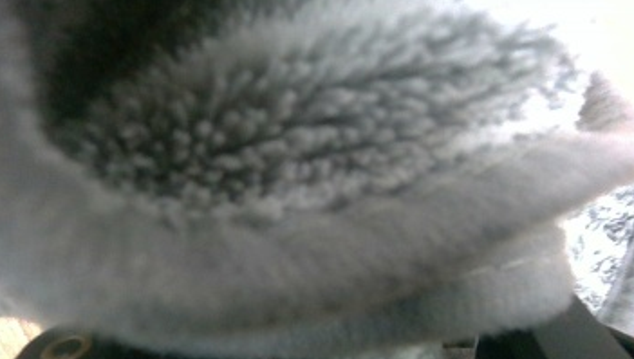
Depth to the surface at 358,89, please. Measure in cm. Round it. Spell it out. six centimetres
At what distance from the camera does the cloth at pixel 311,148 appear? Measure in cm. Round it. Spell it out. six centimetres
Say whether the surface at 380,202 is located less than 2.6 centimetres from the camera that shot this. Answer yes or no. no
